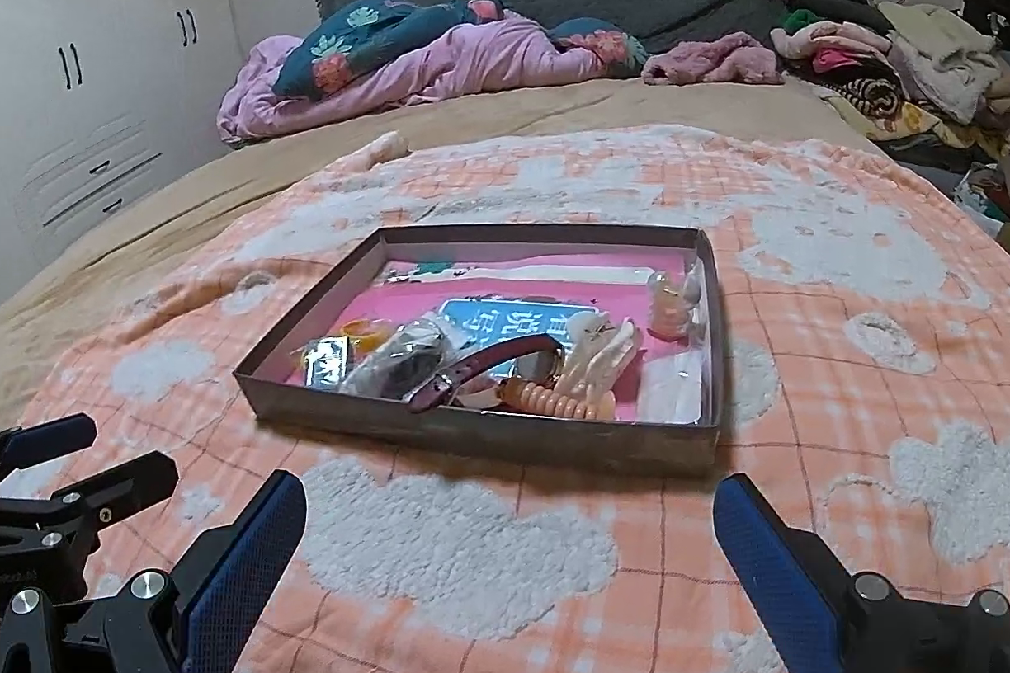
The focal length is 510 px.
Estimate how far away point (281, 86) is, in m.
1.413
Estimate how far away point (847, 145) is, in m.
0.702
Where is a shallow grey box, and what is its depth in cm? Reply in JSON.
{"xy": [488, 435], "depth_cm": 26.1}
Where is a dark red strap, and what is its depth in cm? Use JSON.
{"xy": [442, 386], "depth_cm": 27.2}
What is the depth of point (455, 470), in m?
0.279
